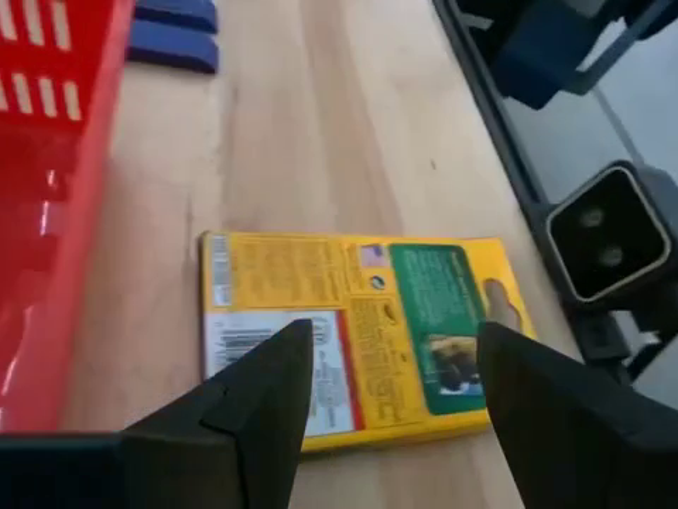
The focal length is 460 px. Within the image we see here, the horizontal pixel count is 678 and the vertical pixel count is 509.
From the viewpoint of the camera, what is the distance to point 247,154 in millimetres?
180

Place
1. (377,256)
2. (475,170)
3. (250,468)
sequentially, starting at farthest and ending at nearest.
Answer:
(475,170), (377,256), (250,468)

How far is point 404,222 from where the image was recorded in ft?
0.616

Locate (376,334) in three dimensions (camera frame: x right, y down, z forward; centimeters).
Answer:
(1.2, 2.5, 14.5)

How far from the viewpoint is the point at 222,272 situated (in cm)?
14.0

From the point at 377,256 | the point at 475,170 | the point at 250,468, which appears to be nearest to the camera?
the point at 250,468

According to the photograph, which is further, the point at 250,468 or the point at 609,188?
the point at 609,188

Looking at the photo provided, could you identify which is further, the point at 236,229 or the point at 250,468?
the point at 236,229

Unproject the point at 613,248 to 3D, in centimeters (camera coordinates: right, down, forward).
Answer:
(10.3, -0.2, 16.7)

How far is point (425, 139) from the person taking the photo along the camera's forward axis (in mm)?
220

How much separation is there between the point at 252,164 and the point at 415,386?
0.102 meters

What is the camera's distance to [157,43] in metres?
0.189

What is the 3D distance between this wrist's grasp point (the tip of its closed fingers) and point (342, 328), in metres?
0.036

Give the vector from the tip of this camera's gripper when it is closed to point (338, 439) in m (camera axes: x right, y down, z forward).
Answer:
(-0.014, 0.031, 0.017)

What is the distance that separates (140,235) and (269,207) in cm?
4.5

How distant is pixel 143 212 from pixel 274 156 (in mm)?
56

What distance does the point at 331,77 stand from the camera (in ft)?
0.732

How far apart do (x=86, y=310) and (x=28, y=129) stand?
0.221ft

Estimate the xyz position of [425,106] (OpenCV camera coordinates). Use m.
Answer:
(0.045, -0.076, 0.234)

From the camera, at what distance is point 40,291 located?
0.126 metres

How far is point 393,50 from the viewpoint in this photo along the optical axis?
0.829 feet

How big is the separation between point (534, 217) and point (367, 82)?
0.105m

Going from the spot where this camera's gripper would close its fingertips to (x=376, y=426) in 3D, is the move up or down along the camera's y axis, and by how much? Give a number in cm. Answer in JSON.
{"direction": "down", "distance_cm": 3.0}

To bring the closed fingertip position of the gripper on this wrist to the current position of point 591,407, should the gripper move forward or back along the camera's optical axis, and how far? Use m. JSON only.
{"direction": "back", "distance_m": 0.046}

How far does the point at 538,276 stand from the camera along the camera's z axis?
0.196m

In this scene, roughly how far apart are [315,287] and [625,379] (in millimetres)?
134
